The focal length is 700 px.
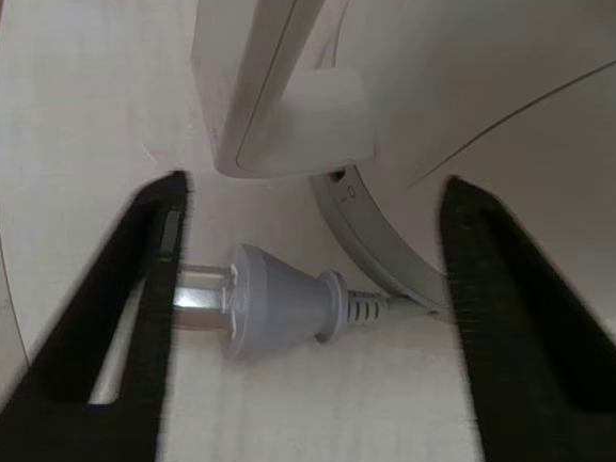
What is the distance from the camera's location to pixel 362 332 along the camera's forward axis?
0.264m

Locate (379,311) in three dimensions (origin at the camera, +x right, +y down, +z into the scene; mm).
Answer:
(25, 28, 249)

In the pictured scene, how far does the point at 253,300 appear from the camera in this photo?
22.8cm

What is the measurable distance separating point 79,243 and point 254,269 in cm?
6.1

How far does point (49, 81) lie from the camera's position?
0.791 ft

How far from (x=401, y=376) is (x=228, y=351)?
2.61 inches

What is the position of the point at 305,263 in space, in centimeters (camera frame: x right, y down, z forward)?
(-0.1, 1.1, 25.0)

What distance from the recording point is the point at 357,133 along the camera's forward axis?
7.28 inches

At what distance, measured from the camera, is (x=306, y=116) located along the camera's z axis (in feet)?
0.583

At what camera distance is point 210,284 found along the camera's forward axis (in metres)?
0.239

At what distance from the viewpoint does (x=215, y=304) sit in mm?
237

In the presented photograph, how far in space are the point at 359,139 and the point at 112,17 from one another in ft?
0.398

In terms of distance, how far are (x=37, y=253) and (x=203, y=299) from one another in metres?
0.058

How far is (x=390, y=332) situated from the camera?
0.267 metres

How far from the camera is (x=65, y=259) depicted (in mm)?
230

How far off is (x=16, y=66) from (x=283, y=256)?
11.7 cm

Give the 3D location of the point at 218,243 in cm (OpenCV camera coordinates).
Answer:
(-3.3, 0.5, 24.9)
